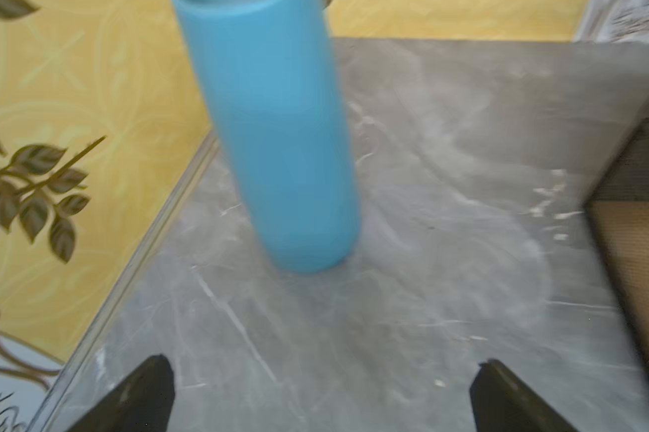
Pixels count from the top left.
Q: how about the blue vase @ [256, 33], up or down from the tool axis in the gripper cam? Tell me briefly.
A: Camera frame says up.
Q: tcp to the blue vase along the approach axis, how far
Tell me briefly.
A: Close to 113mm.
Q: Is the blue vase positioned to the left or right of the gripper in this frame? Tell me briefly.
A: For the blue vase, it's left.
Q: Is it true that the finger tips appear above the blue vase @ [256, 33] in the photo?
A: No.
